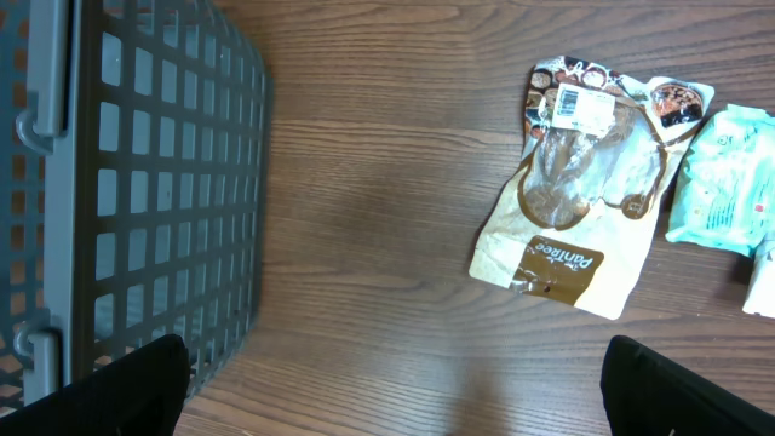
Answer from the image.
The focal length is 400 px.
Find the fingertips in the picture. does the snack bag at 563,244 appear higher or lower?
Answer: higher
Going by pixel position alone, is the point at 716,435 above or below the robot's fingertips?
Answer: below
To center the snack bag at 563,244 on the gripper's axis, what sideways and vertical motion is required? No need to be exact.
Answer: right 16 cm, down 11 cm
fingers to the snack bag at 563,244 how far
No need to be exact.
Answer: about 32 cm
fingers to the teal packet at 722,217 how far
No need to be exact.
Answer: about 38 cm
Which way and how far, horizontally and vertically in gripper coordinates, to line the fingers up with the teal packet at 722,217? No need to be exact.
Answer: right 29 cm, down 7 cm
